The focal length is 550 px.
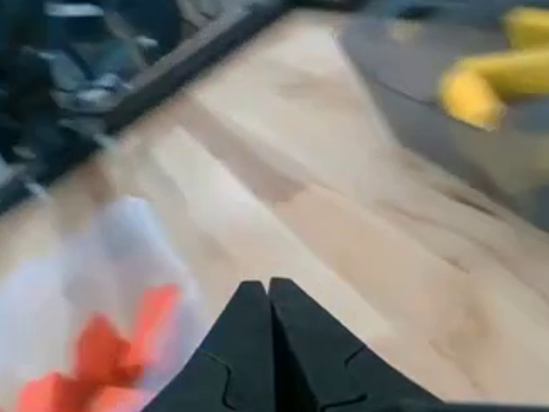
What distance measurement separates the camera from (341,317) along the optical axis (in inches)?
11.56

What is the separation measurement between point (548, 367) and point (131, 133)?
1.862ft

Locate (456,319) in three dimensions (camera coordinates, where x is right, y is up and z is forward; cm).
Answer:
(8.2, -5.2, 26.2)

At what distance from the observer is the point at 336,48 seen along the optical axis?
579mm

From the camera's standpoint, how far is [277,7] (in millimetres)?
752

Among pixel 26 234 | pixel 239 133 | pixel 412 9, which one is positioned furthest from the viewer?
pixel 26 234

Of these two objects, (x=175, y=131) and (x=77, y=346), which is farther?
(x=175, y=131)

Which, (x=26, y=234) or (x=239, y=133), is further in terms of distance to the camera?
(x=26, y=234)

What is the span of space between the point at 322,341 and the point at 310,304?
0.054 ft

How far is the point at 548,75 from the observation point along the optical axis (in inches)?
13.51

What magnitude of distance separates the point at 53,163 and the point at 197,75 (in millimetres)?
225

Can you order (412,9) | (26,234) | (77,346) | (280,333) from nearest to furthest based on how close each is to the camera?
(280,333) < (77,346) < (412,9) < (26,234)

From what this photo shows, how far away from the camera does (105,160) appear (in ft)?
2.149

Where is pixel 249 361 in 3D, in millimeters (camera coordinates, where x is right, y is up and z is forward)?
(-3, -21, 73)

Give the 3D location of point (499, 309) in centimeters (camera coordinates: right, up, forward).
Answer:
(9.8, -4.6, 25.7)

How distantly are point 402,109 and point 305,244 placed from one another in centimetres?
10.0

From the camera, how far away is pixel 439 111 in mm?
294

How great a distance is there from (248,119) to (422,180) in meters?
0.241

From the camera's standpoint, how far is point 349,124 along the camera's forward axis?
447mm

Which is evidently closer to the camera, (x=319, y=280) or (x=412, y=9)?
(x=319, y=280)

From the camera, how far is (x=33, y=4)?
1.507 feet

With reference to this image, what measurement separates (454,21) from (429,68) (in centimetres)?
3.6

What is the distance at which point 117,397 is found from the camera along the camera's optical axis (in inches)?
11.39
